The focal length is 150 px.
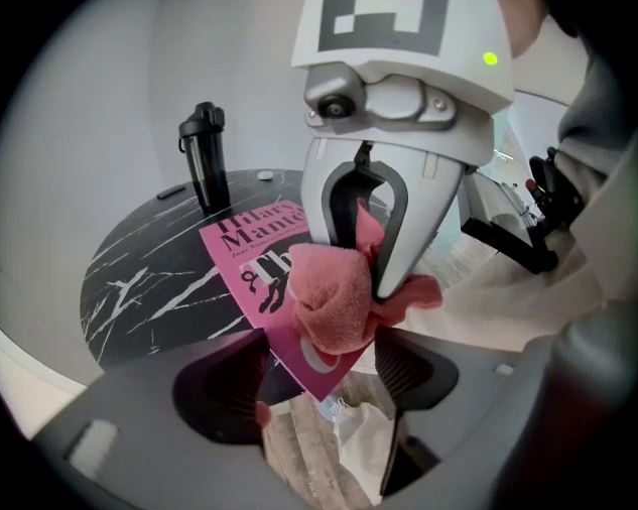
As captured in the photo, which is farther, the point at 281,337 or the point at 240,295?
the point at 240,295

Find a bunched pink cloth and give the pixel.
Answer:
(335, 299)

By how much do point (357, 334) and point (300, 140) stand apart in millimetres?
915

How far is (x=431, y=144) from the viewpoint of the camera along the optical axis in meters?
0.07

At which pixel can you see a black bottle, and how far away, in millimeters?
(206,153), 215 millimeters

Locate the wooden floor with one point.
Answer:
[298, 461]

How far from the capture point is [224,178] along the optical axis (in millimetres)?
278

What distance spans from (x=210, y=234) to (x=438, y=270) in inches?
61.98

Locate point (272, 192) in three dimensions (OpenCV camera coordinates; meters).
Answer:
(-0.130, -0.177, 0.398)

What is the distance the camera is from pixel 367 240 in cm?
12.2

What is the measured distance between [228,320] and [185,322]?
0.160ft

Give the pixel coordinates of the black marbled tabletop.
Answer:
[137,291]

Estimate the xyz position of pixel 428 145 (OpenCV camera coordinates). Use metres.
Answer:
(0.066, -0.066, 0.067)

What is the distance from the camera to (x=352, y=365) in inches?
3.49

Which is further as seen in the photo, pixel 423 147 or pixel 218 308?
pixel 218 308

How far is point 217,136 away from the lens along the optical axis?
21.0 cm

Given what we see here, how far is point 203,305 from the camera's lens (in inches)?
5.39

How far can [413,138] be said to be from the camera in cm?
7.0

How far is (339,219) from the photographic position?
123mm

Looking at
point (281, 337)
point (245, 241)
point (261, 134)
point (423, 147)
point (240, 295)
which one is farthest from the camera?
point (261, 134)

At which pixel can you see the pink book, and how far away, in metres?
[245, 254], 0.159 metres

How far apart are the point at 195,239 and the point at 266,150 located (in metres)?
0.73
